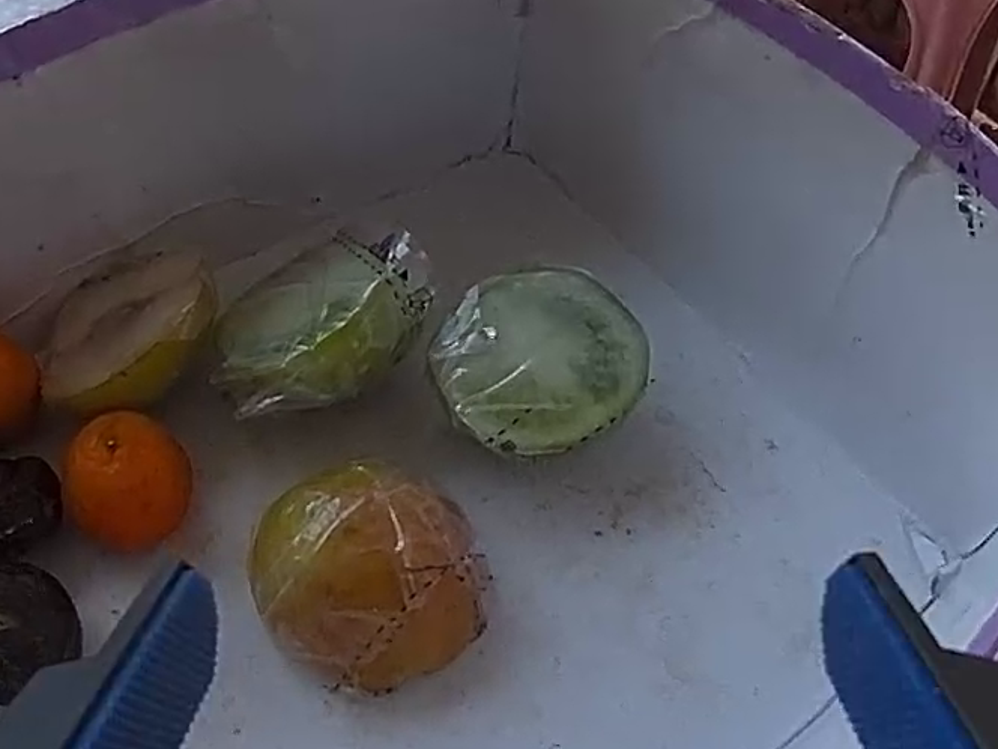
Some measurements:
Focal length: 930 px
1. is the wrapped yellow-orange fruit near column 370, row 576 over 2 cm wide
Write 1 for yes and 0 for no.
1
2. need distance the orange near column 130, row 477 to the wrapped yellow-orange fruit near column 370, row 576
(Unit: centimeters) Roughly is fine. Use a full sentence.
The segment joining the orange near column 130, row 477 and the wrapped yellow-orange fruit near column 370, row 576 has a length of 7 cm.
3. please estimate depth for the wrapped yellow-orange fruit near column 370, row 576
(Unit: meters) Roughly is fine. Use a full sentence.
The estimated depth of the wrapped yellow-orange fruit near column 370, row 576 from the camera is 0.22 m.
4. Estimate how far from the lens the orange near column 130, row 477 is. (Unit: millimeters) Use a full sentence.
In this image, the depth of the orange near column 130, row 477 is roughly 227 mm.
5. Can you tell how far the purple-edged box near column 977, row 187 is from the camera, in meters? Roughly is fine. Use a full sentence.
The purple-edged box near column 977, row 187 lies at roughly 0.22 m from the camera.
